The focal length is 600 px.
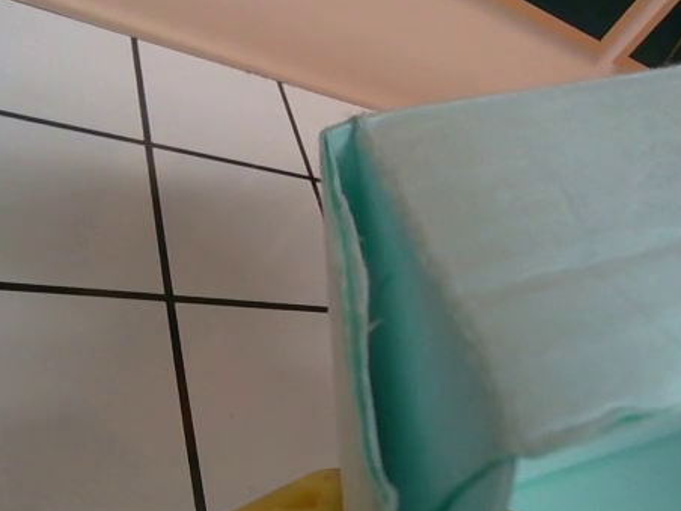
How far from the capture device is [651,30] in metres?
0.534

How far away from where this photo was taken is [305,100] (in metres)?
0.430

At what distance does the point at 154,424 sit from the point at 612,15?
49.5cm

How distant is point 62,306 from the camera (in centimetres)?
23.3

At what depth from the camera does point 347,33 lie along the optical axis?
0.454 meters

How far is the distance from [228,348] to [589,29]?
434 mm

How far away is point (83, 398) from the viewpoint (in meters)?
0.213

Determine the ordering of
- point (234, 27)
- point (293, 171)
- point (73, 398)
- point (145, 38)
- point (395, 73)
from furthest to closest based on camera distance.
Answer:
point (395, 73) → point (234, 27) → point (145, 38) → point (293, 171) → point (73, 398)

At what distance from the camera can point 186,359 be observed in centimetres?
24.4

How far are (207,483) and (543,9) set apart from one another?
0.445 meters

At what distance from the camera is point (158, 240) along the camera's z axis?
0.279 metres

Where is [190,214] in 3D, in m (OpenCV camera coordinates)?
(-0.074, -0.020, 0.300)

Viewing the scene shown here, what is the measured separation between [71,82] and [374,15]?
0.226 meters

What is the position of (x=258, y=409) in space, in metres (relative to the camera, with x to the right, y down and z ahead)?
(-0.034, 0.064, 0.245)

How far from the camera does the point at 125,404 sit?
0.719 ft

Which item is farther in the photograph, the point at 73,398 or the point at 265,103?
the point at 265,103

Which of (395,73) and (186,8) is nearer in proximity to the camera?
(186,8)

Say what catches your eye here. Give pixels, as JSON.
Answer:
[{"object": "paper box", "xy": [601, 196]}]
